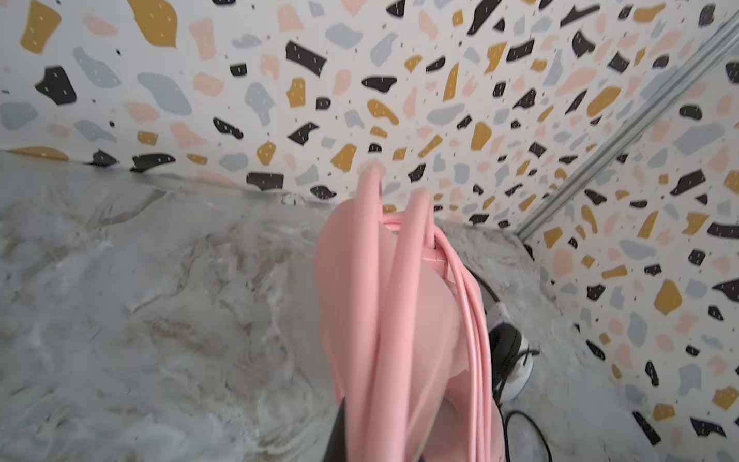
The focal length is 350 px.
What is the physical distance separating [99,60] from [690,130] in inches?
36.86

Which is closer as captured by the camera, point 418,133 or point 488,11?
point 488,11

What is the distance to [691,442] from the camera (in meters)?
0.621

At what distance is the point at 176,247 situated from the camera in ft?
1.350

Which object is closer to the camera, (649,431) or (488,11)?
(488,11)

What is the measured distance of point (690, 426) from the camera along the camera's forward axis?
62.4 centimetres

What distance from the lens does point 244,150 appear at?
0.495 m

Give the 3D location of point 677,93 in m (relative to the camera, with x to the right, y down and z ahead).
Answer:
(0.595, -0.248, 0.646)

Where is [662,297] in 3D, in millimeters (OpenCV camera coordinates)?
(571, 120, 667)

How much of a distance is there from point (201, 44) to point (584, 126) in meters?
0.684

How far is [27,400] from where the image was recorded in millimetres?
278

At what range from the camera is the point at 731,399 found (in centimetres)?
58.4

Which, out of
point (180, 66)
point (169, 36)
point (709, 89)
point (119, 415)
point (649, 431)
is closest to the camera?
point (119, 415)

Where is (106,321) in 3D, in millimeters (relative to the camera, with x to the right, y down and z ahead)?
(-244, 77, 333)

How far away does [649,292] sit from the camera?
0.685 meters

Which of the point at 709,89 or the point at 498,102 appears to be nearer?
the point at 498,102

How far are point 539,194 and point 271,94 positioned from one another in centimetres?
65.2

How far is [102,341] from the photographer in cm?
32.2

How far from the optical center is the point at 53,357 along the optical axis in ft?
0.983

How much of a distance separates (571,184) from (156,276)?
2.716ft

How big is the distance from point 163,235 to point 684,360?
0.880 metres

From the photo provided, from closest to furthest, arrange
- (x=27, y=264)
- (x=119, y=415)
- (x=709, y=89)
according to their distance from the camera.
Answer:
(x=119, y=415) → (x=27, y=264) → (x=709, y=89)

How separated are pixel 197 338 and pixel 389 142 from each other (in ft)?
1.234
